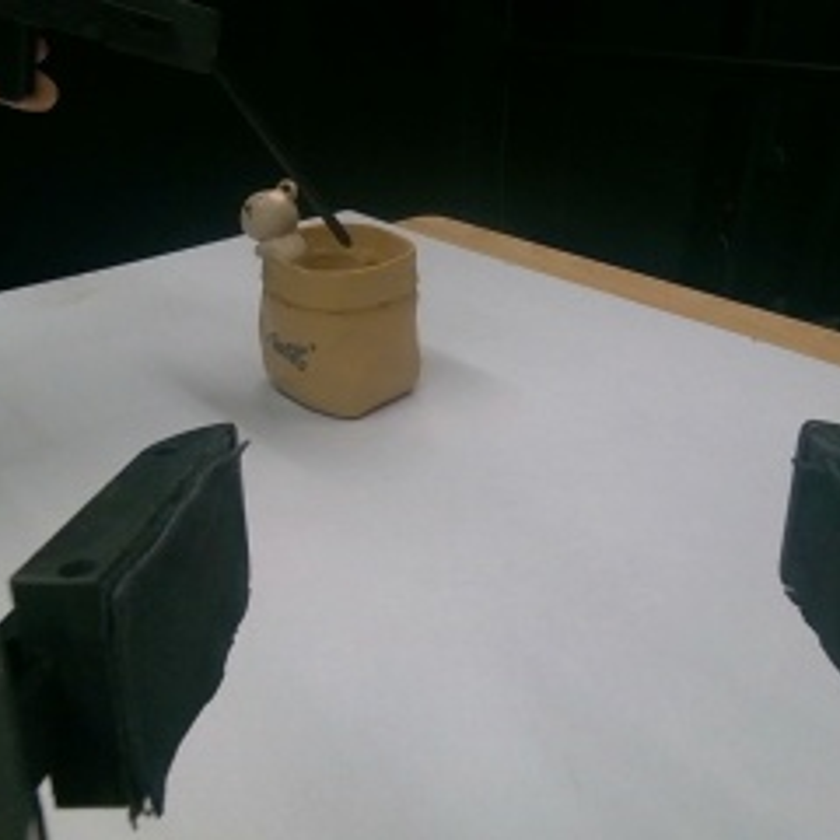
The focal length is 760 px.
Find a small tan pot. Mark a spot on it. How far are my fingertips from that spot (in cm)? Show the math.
Where the fingertips would meet: pixel (506, 464), depth ≈ 11.2 cm
Small tan pot: pixel (337, 316), depth ≈ 35.1 cm
Ahead = object depth - fingertip depth = 35.1 - 11.2 = 23.9 cm
Right of the fingertips ≈ -5.9 cm
Down from the fingertips ≈ -5.4 cm
Total distance = sqrt(ahead^2 + right^2 + down^2) = sqrt(23.9^2 + (-5.9)^2 + (-5.4)^2) = 25.2 cm
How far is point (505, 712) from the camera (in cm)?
22.9
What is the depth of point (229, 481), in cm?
8.9
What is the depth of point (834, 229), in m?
1.847
